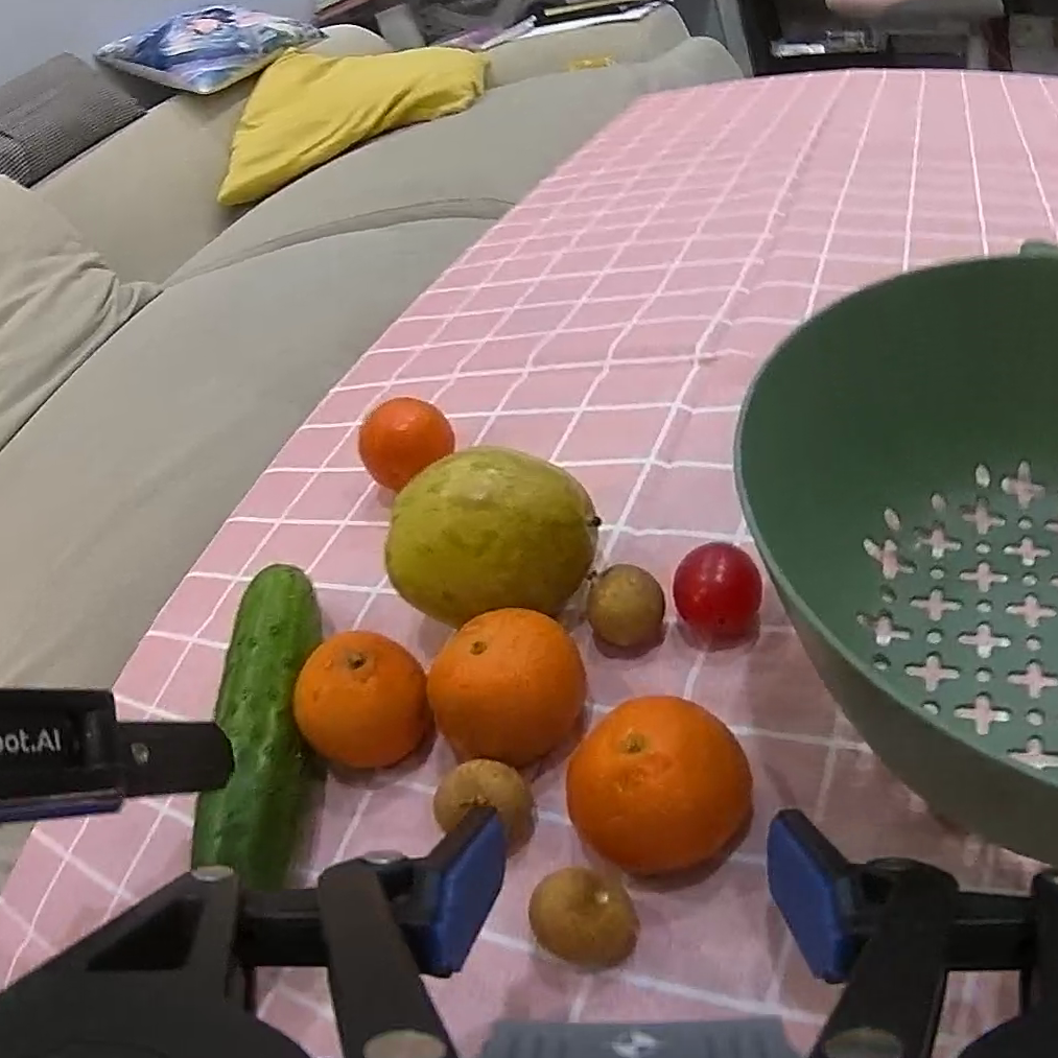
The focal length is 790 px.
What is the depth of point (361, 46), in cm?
120.5
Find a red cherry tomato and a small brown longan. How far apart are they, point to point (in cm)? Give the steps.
Red cherry tomato: at (719, 588), depth ≈ 23.4 cm
Small brown longan: at (583, 916), depth ≈ 17.8 cm
Offset in the image plane ≈ 8.9 cm
Depth offset = 23.4 - 17.8 = 5.6 cm
Distance = √(offset in the image plane² + depth offset²) = √(8.9² + 5.6²) = 10.5 cm
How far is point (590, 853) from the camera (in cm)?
20.9
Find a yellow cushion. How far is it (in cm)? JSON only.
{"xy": [334, 110], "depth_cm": 95.9}
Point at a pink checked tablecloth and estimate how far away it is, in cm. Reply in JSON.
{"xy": [857, 197], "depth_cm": 45.0}
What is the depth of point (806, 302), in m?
0.367
